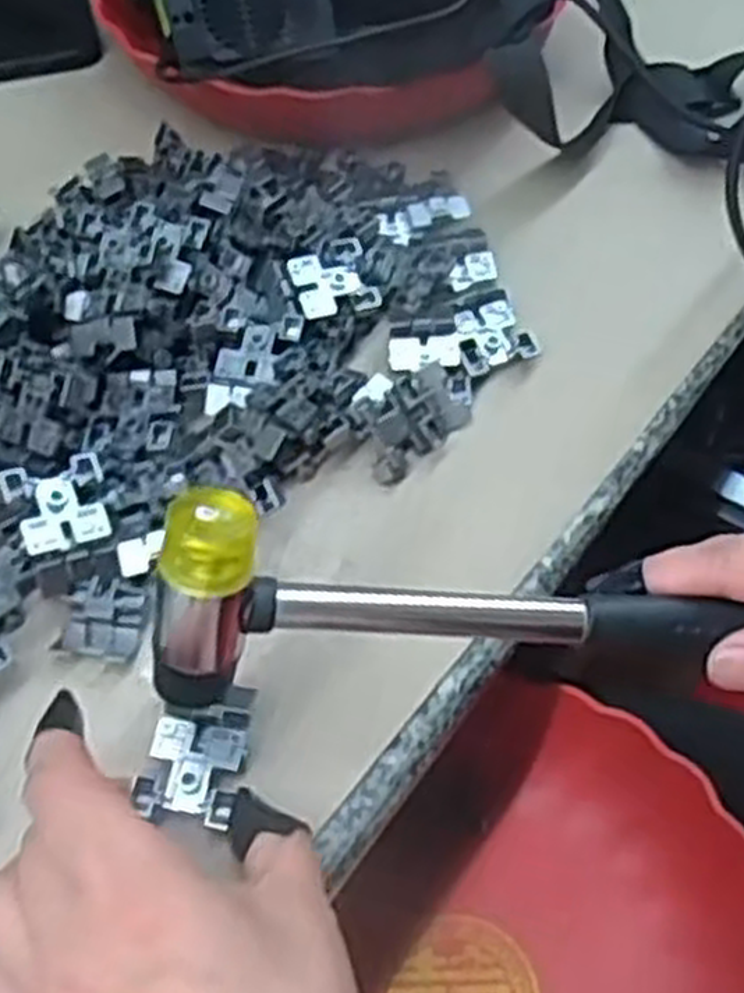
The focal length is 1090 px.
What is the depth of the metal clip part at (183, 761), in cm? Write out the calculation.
Edge pixels: (221, 705), (221, 832)
Actual span ~ 3.9 cm
Apparent span = 832 - 705 = 127 px
Depth = focal length * actual span / apparent span = 1090 * 3.9 / 127 = 33.5 cm
